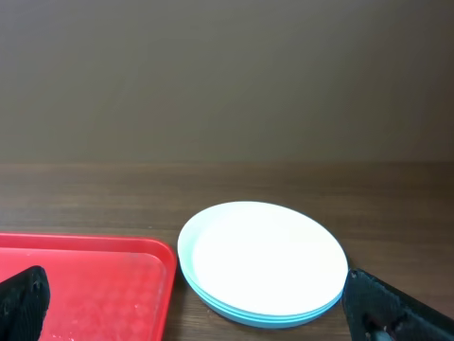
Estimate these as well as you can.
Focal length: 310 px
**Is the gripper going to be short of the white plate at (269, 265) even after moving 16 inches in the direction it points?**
nope

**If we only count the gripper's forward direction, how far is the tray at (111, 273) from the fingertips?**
The approach-axis offset between the TCP and the tray at (111, 273) is 0.200 metres.

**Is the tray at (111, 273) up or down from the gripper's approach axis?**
In gripper coordinates, the vertical direction toward the tray at (111, 273) is down.

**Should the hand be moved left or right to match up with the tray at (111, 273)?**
The side of the gripper that the tray at (111, 273) is on is the left.

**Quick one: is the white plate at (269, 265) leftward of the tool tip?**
nope

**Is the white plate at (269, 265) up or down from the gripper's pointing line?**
In gripper coordinates, pointing straight at the white plate at (269, 265) requires the gripper to move down.

